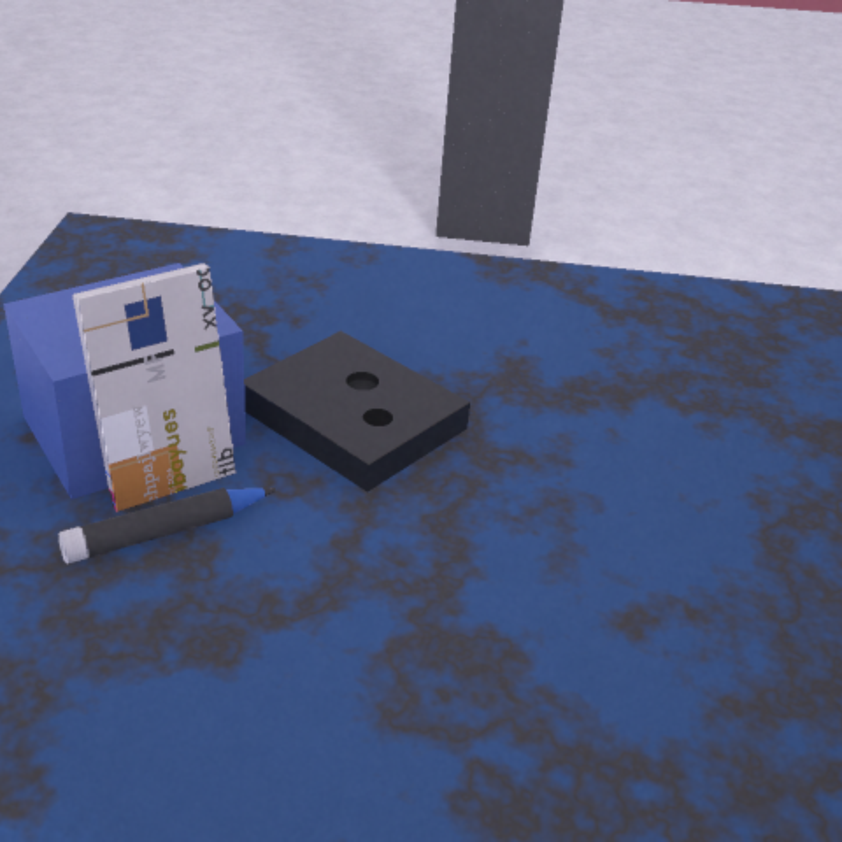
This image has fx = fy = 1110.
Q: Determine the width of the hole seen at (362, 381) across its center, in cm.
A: 2.0 cm
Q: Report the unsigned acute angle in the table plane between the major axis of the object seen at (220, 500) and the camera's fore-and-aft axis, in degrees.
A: 58°
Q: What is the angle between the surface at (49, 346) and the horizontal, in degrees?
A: 0°
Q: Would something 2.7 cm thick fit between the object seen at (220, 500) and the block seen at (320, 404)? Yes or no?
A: yes
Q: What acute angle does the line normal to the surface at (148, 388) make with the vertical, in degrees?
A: 79°
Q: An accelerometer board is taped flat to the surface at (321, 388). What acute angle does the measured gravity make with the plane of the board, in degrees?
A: 90°
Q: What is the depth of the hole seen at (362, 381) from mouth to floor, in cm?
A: 0.6 cm
